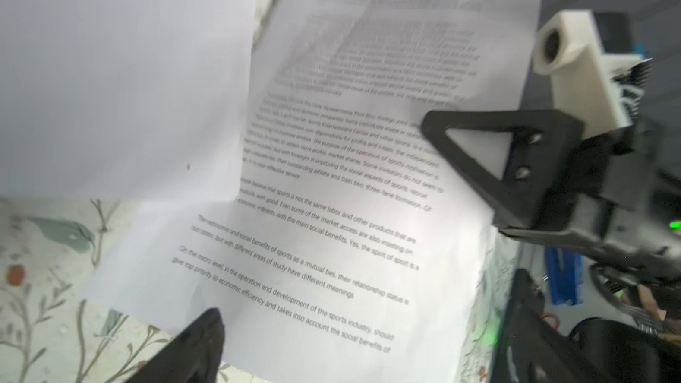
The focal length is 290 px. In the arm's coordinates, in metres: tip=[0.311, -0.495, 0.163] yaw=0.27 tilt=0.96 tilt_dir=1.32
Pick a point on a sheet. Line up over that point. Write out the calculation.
Sheet: pixel (335, 266)
Spot straight below the gripper: (263, 298)
Gap right in the image ≈ 0.032 m
Gap up in the image ≈ 0.017 m
Image right, in the arm's axes = (cos(yaw), sin(yaw)) = (cos(0.27), sin(0.27)) = (0.964, 0.267)
Image up, in the arm's axes = (-sin(yaw), cos(yaw)) = (-0.267, 0.964)
Move = gap right × image right + gap up × image up = 0.032 × (0.964, 0.267) + 0.017 × (-0.267, 0.964) = (0.026, 0.025) m
Goal = tip + move = (0.311, -0.495) + (0.026, 0.025) = (0.337, -0.470) m
Length of the move = √(0.026² + 0.025²) = 0.036 m
Already lined up (within 0.02 m)? 0.036 ≥ 0.02, so no
